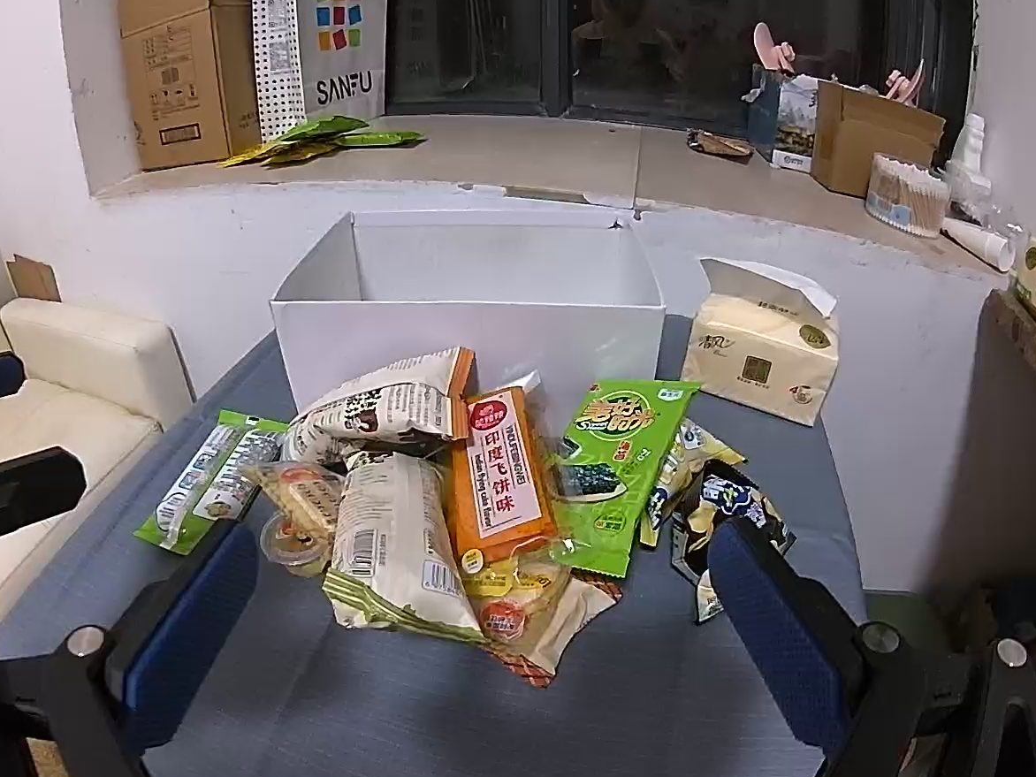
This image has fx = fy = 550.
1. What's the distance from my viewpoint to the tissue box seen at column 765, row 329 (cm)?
41.2 cm.
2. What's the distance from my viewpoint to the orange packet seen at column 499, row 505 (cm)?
30.0 cm.
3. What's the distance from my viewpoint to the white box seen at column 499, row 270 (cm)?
56.9 cm.
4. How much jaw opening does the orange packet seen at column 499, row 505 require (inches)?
2.3 in.
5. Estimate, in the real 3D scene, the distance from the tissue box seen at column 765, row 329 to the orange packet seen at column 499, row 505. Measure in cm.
27.8 cm.
